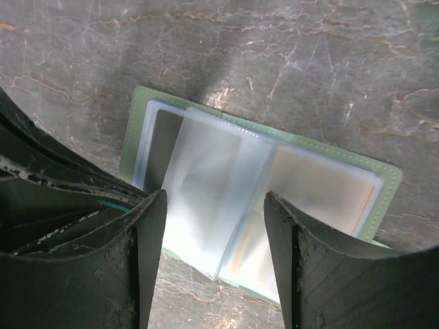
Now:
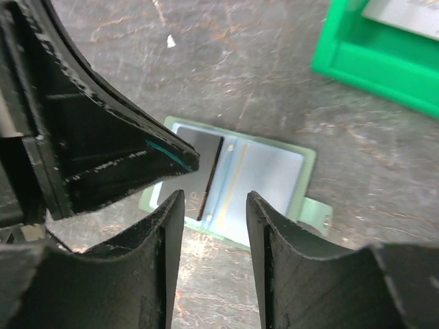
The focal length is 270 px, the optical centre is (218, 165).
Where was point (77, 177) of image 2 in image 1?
moved
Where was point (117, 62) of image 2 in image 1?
out of view
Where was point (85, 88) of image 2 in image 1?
moved
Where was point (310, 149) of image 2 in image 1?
[392, 165]
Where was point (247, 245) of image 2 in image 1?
[274, 299]
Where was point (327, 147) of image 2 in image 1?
[423, 164]
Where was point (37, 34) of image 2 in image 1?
moved
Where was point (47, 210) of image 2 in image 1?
moved
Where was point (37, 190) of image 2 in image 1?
moved
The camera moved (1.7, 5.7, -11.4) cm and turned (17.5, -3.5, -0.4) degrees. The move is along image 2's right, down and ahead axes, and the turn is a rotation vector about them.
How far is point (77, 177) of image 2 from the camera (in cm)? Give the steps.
Match in image 1: it moved, so can't triangulate
Estimated depth ≈ 13.9 cm
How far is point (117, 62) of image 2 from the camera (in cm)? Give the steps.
Match in image 1: out of view, so can't triangulate
Estimated depth ≈ 33.5 cm
